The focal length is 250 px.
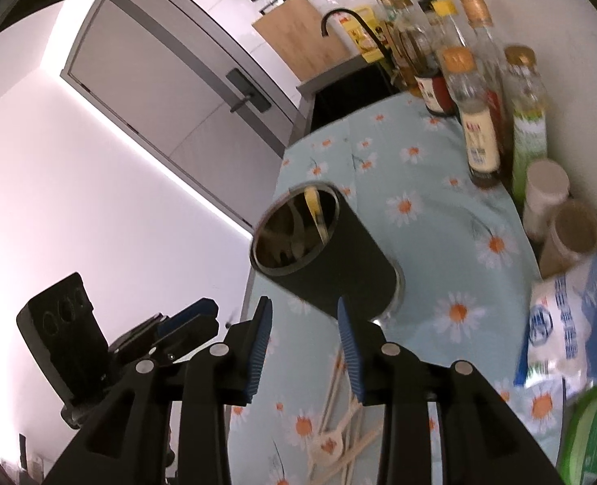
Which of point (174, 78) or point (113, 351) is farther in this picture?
point (174, 78)

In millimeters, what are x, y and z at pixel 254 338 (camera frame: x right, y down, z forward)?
(-17, 36, 88)

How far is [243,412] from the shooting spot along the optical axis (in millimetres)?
329

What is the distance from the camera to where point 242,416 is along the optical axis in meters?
0.326

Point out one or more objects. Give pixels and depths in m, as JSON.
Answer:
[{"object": "black cylindrical utensil holder", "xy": [330, 264], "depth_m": 0.203}, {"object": "wooden spoon", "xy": [330, 444], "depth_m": 0.229}, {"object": "pale wooden utensil", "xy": [316, 207], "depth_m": 0.249}]

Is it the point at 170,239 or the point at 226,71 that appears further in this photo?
the point at 170,239

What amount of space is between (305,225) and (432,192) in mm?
212

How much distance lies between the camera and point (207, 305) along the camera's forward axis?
0.180m

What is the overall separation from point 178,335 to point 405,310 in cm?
25.1

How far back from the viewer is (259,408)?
318 millimetres

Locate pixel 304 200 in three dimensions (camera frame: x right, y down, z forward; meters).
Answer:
(0.007, -0.044, 0.260)

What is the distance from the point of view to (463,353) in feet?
0.672

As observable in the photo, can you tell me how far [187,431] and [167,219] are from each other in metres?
1.633

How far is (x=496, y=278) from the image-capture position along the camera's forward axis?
0.714 feet

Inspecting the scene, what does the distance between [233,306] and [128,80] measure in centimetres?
165.9

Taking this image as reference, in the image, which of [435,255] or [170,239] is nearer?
[435,255]

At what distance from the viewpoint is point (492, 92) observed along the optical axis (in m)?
0.177

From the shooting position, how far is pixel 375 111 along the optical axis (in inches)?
21.75
